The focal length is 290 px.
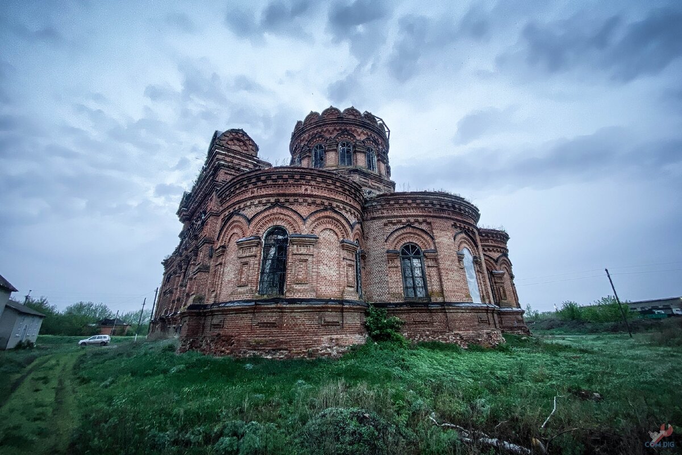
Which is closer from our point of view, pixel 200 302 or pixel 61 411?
pixel 61 411

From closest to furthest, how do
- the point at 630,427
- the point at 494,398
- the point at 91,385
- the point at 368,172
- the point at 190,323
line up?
the point at 630,427, the point at 494,398, the point at 91,385, the point at 190,323, the point at 368,172

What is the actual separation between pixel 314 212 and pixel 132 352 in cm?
1117

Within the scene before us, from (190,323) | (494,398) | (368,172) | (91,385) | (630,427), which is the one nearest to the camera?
(630,427)

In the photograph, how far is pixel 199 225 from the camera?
14844 mm

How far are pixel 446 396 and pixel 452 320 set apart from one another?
21.5 ft

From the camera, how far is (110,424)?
4.62 m

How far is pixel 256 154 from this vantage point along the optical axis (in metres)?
17.2

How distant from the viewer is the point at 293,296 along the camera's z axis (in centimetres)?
972

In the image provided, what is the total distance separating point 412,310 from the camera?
11.9m

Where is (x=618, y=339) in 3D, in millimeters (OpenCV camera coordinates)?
(20423, 8257, 21156)

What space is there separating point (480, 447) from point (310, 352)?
235 inches

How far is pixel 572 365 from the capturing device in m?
9.19

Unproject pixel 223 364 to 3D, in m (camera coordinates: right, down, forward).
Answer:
(-3.40, 3.96, 8.29)

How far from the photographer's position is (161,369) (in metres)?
8.56

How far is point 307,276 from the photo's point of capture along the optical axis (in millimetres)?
10086

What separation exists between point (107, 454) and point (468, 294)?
1236 centimetres

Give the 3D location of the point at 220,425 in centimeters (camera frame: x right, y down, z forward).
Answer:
(-187, 309, 448)

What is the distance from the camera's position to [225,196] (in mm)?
12586

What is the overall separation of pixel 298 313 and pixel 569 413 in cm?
701

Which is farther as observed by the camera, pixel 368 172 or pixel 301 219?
pixel 368 172

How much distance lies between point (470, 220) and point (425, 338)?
6663 mm

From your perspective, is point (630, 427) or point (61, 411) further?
point (61, 411)
